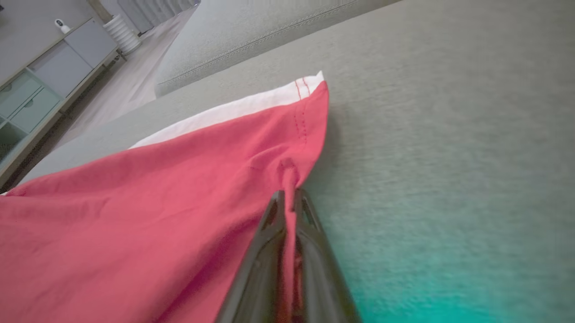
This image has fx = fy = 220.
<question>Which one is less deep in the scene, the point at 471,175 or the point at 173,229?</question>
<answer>It's the point at 471,175.</answer>
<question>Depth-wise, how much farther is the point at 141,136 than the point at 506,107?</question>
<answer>It's 0.13 metres deeper.</answer>
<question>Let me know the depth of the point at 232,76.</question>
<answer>0.24 metres.</answer>
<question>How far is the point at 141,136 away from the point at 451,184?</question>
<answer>0.27 metres</answer>
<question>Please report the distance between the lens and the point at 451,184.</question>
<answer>0.09 metres from the camera.</answer>
